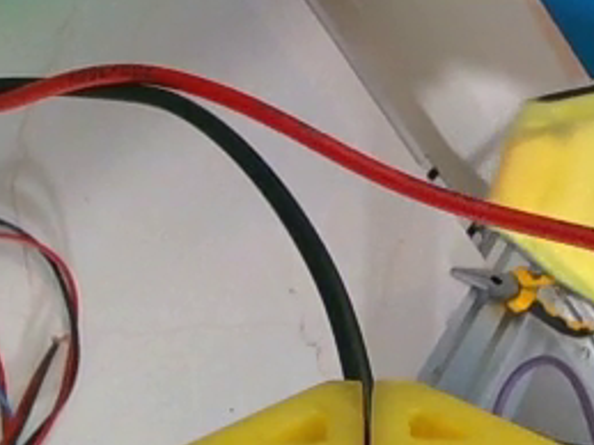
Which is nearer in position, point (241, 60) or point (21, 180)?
point (21, 180)

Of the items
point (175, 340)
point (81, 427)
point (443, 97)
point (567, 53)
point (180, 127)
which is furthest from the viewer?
point (443, 97)

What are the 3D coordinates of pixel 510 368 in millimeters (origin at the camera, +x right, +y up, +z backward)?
(166, -112, -713)

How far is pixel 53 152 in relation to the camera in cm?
50.3

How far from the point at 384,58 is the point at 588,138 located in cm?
55.4

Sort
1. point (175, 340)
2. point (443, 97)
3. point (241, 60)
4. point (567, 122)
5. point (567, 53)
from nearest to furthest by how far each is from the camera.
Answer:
point (567, 122) → point (175, 340) → point (241, 60) → point (567, 53) → point (443, 97)

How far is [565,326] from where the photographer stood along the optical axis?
74.7cm

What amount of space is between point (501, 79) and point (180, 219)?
314mm

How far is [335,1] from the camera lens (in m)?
0.726

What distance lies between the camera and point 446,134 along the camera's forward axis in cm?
78.0

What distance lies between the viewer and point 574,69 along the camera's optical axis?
0.684 meters

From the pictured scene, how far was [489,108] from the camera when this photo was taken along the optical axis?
744 mm

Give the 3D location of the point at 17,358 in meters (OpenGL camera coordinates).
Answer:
(-0.135, -0.065, -0.461)

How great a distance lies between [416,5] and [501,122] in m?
0.121

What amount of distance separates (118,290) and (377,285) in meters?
0.205

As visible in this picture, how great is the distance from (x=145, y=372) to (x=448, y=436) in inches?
17.21

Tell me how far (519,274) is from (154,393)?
0.348 meters

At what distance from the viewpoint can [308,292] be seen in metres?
0.597

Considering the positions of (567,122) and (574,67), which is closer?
(567,122)

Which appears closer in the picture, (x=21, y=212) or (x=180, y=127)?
(x=21, y=212)

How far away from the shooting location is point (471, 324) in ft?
2.287

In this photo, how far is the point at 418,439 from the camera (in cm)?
8.1

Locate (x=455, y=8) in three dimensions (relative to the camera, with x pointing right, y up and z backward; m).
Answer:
(0.128, 0.172, -0.707)
